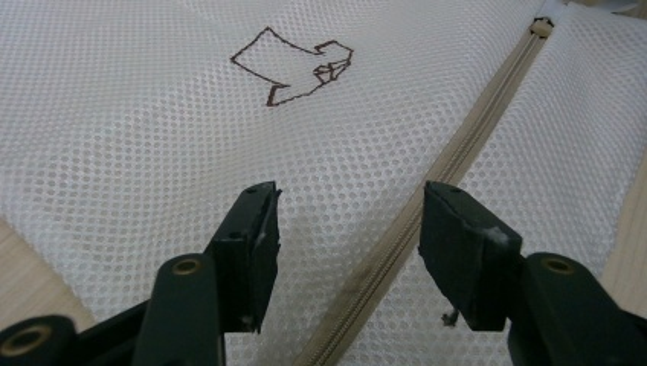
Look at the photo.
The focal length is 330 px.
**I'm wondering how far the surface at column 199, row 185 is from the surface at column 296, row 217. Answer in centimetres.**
They're about 5.0 centimetres apart.

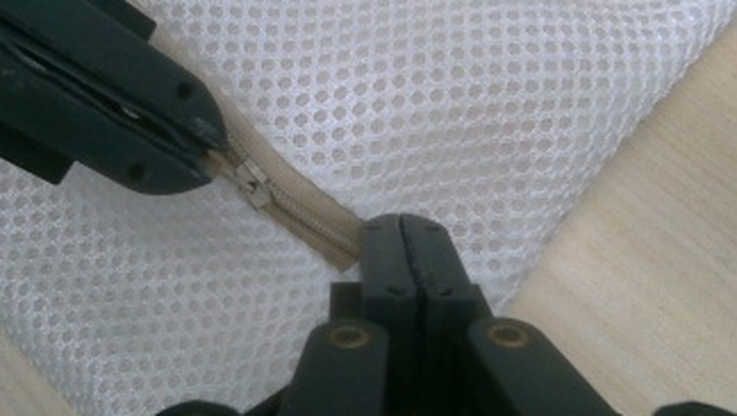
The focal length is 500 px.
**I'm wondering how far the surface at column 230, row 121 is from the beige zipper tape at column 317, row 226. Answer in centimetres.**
They're about 3.1 centimetres apart.

